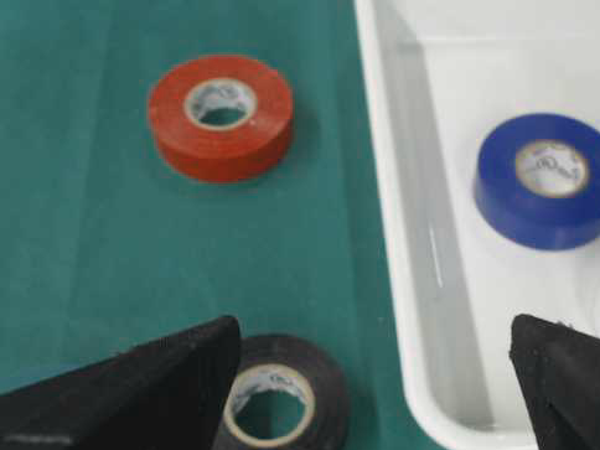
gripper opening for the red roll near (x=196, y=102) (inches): 2.7
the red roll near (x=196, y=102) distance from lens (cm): 40.9
